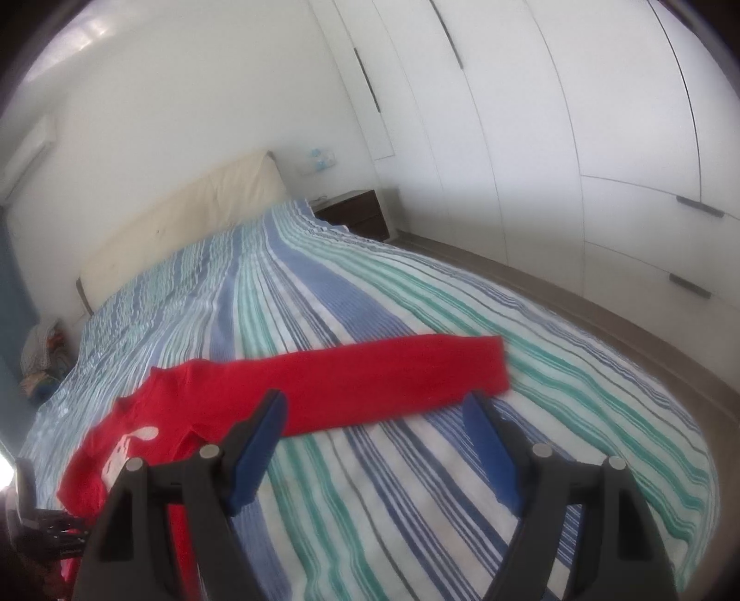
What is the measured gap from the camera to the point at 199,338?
0.474m

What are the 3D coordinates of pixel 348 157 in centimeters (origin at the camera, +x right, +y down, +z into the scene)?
(-17.1, -109.2, 170.3)

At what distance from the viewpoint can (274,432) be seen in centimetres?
9.0

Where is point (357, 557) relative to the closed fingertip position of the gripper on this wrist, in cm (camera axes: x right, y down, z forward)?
(-1.1, 11.2, 0.2)

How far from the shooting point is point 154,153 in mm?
1172

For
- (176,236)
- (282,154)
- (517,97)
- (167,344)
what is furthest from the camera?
(282,154)

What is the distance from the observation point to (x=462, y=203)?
3.904 ft

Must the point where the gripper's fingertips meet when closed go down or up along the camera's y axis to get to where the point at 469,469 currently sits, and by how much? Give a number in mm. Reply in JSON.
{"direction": "down", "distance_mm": 62}

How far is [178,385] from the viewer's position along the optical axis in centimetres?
34.4

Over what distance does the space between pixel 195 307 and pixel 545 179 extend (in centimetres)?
115.4

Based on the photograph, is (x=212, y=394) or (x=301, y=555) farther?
(x=212, y=394)

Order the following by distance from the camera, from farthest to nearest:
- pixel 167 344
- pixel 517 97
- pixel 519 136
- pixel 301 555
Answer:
pixel 519 136
pixel 517 97
pixel 167 344
pixel 301 555

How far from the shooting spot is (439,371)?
9.36 inches

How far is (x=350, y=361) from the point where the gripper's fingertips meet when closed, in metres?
0.158

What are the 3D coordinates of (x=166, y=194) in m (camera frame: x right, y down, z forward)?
(-1.304, -0.787, 1.316)

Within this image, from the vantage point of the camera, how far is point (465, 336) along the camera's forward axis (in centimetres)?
26.5

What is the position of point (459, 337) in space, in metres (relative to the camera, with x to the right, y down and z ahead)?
(0.081, 0.017, 0.258)

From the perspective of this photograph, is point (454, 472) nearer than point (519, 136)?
Yes

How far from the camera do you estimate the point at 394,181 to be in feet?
5.459

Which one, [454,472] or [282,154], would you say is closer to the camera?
[454,472]

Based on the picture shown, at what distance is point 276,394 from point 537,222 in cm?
102.7

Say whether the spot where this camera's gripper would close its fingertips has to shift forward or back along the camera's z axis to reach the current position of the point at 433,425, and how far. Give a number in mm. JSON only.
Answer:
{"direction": "forward", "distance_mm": 72}

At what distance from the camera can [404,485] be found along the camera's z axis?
167 mm

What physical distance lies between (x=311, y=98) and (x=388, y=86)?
64.4cm

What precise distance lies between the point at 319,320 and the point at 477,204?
1.011m

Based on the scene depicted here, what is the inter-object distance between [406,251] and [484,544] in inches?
16.28

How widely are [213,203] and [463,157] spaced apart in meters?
1.343
